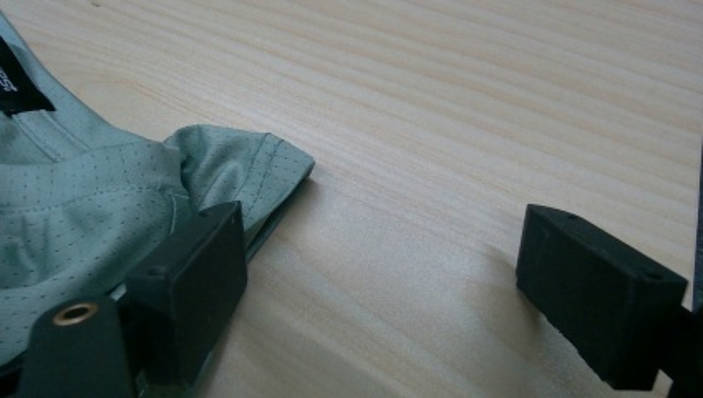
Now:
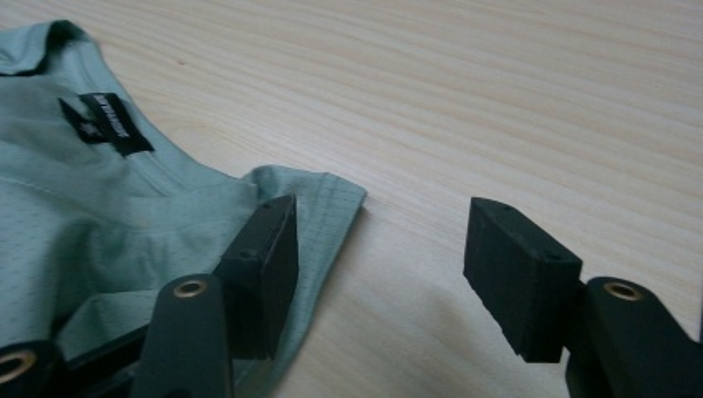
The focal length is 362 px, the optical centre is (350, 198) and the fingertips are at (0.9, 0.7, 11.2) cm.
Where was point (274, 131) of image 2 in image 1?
[208, 87]
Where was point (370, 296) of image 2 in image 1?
[321, 282]
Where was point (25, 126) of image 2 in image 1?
out of view
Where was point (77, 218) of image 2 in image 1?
out of view
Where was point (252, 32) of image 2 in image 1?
out of view
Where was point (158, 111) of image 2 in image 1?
[63, 62]
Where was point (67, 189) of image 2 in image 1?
out of view
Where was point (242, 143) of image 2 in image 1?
[168, 100]
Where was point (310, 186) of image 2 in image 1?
[246, 148]
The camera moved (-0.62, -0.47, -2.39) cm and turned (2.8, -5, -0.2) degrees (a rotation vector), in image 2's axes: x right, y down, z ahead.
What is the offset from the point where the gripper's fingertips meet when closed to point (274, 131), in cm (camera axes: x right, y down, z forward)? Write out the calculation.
Same point in image 1: (208, 87)
Lens distortion: small
Corrected for the turn = (208, 87) rotated by (-2.8, 5, 0.2) degrees = (245, 109)
Parallax in x = 245 - 274 = -29 px
Pixels from centre = 245 - 350 = -105 px
Depth = (focal length * move right - pixels from centre * move ahead) / parallax = (362 * (-0.62) - (-105) * (-2.39)) / (-29) = (-224.44 - 250.95) / (-29) = -475.39 / (-29) = 16.4 cm
Right of the camera = (x - centre x) * depth / focal length = (274 - 350) * 16.4 / 362 = -3.4 cm
Down from the camera = (y - centre y) * depth / focal length = (131 - 198) * 16.4 / 362 = -3.0 cm
From the fingertips = (right, down, depth) - fingertips = (-3.4, -3.0, 16.4) - (0.9, 0.7, 11.2) = (-4.3, -3.7, 5.2) cm
Would closing now pinch that exact spot? no
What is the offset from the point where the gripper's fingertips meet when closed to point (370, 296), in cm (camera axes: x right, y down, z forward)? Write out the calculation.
Same point in image 1: (321, 282)
Lens distortion: small
Corrected for the turn = (321, 282) rotated by (-2.8, 5, 0.2) degrees = (352, 301)
Parallax in x = 352 - 370 = -18 px
Pixels from centre = 352 - 350 = 2 px
Depth = (focal length * move right - pixels from centre * move ahead) / parallax = (362 * (-0.62) - 2 * (-2.39)) / (-18) = (-224.44 - (-4.78)) / (-18) = -219.66 / (-18) = 12.2 cm
Right of the camera = (x - centre x) * depth / focal length = (370 - 350) * 12.2 / 362 = 0.7 cm
Down from the camera = (y - centre y) * depth / focal length = (296 - 198) * 12.2 / 362 = 3.3 cm
From the fingertips = (right, down, depth) - fingertips = (0.7, 3.3, 12.2) - (0.9, 0.7, 11.2) = (-0.2, 2.6, 1.0) cm
Would closing now pinch that exact spot? no
